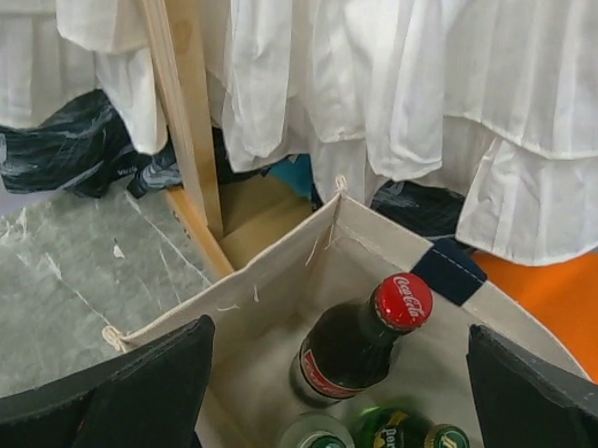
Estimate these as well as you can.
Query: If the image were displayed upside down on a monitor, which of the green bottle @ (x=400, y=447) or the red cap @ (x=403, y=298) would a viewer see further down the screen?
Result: the red cap
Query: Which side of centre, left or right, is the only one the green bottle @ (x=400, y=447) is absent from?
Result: left
